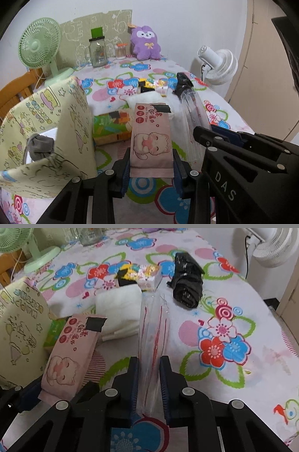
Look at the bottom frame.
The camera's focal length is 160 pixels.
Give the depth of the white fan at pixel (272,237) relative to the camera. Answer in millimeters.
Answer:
I'd say 424 mm.
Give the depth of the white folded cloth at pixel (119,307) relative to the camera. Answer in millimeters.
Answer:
I'd say 211 mm.
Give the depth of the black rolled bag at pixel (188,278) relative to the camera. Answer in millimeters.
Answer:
I'd say 225 mm.
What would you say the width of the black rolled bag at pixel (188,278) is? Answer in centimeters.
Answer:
I'd put it at 4.8 cm.
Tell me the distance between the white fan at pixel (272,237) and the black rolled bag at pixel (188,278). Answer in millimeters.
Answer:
Somewhere around 549 mm.
